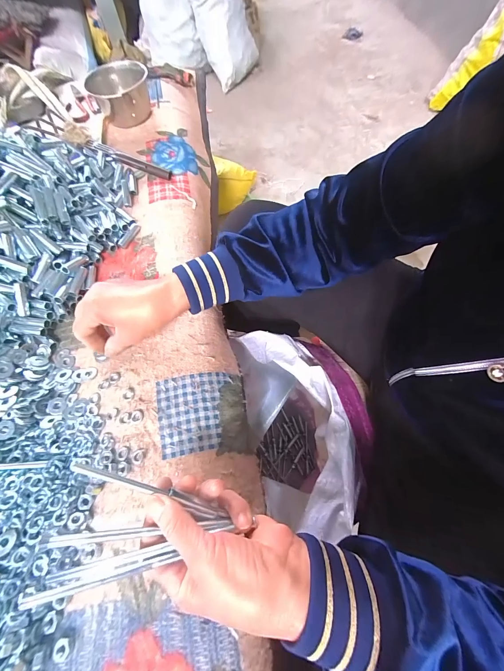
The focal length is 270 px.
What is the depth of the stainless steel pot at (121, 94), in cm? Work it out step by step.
Endpoints: (124, 60), (124, 128)
Real size ≈ 13.8 cm
Size in the image = 128 - 60 = 68 px
Distance = focal length * real size / size in the image = 270 * 13.8 / 68 = 54.8 cm
